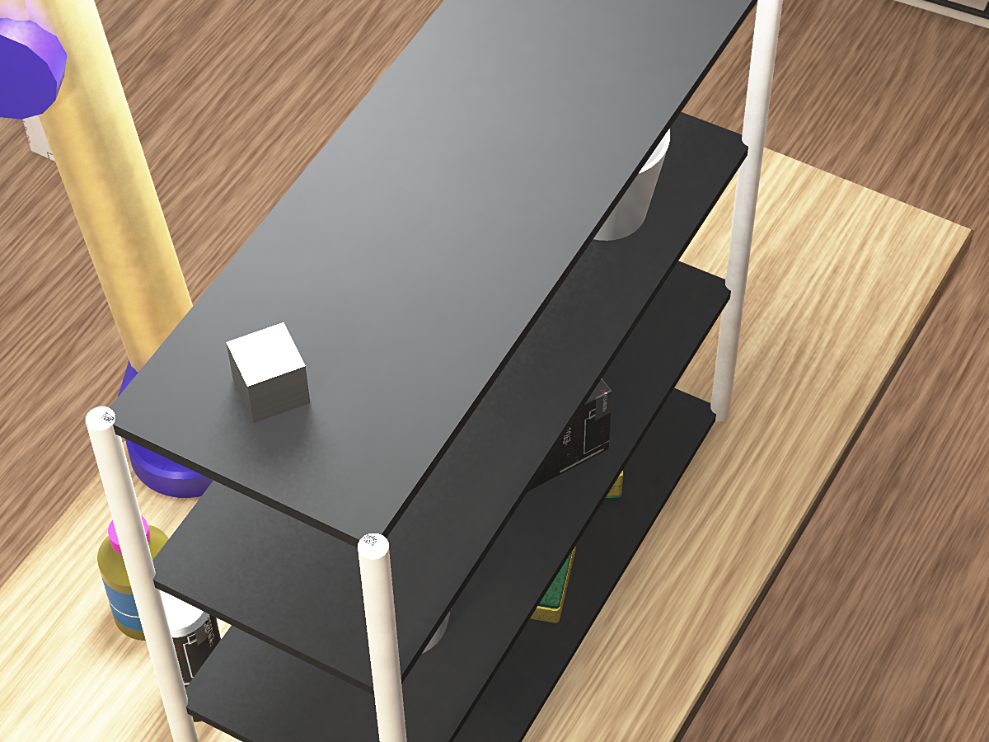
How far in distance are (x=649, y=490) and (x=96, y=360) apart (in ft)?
4.794

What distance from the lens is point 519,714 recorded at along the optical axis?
1.606 m

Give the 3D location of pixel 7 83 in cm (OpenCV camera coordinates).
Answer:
(-31.5, -18.6, 137.5)

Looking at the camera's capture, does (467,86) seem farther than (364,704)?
No

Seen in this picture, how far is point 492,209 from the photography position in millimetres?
1271

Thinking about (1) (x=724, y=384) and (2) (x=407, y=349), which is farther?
(1) (x=724, y=384)

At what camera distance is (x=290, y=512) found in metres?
1.145

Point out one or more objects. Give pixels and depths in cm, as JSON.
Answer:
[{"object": "cube", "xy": [269, 372], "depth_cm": 115.5}]

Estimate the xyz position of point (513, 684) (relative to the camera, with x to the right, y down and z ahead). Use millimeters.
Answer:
(15, 239, 1622)

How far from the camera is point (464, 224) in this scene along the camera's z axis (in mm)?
1264

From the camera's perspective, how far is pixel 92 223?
1.509 metres

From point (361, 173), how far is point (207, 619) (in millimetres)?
397

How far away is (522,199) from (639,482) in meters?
0.509

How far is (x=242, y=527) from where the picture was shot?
1327 mm

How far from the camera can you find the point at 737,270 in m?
1.628

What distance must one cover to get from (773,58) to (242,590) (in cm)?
51.5

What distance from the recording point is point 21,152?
3.262 m

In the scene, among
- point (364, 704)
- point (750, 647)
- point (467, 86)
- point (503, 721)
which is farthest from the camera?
point (750, 647)
